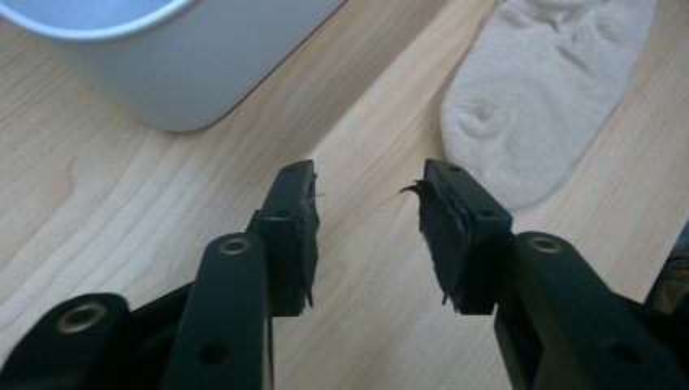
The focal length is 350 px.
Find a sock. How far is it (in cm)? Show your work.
Position in the image: (538, 85)
Edges: (475, 43), (604, 118)
Span in pixels = √((604 - 475)² + (118 - 43)²) = 149 px
Physical span ≈ 8.3 cm
Depth = focal length · physical span / span in pixels = 350 · 8.3 / 149 = 19.5 cm
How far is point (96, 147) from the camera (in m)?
0.172
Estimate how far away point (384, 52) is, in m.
0.197
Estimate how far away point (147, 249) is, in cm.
16.2
